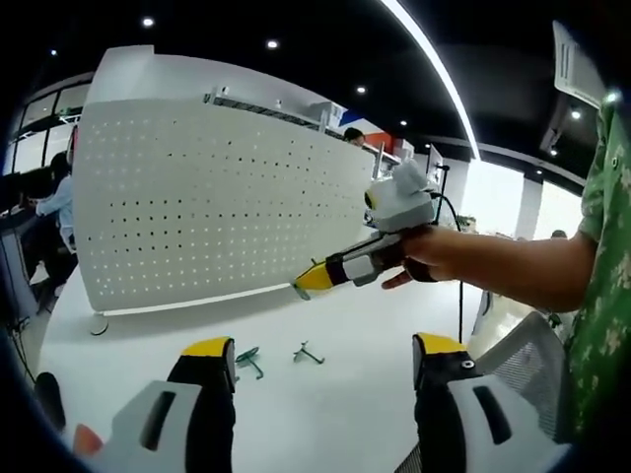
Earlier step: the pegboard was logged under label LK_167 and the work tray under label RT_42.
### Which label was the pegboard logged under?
LK_167

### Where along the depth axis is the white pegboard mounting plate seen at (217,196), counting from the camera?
~0.327 m

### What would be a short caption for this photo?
Handheld gripper at a pegboard workstation

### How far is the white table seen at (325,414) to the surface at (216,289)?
~0.308 m

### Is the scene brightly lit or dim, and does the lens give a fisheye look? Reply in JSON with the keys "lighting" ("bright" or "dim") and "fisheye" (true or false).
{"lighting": "bright", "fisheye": true}

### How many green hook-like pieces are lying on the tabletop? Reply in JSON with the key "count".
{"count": 2}

